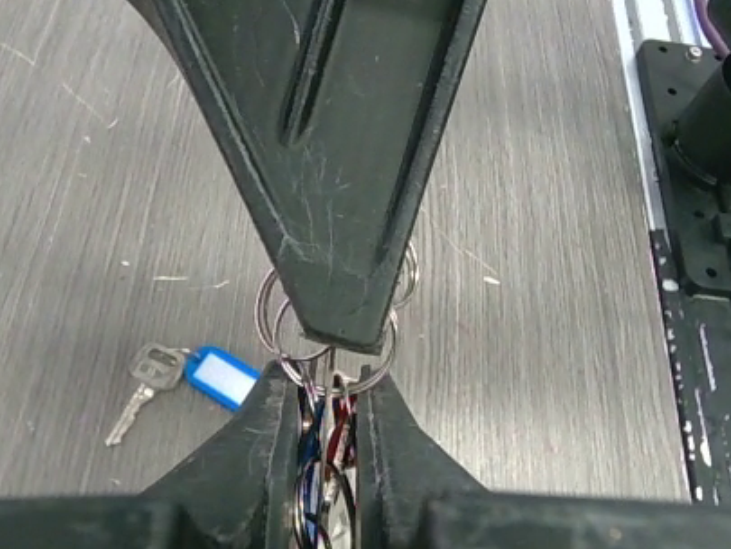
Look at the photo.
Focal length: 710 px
Tell which is farther away: the surface at (369, 210) or the surface at (701, 217).
1. the surface at (369, 210)
2. the surface at (701, 217)
-> 2
Distance to the surface at (683, 372) exceeds distance to the surface at (352, 329) by how much?
1. 497 millimetres
2. 138 millimetres
3. 262 millimetres
4. 943 millimetres
-> 3
I'm trying to tell which is farther from the camera, the surface at (190, 358) or the surface at (289, 168).
1. the surface at (190, 358)
2. the surface at (289, 168)
-> 1
For this image, determine the depth of the surface at (376, 309).
1. 117 millimetres
2. 33 millimetres
3. 62 millimetres
-> 1
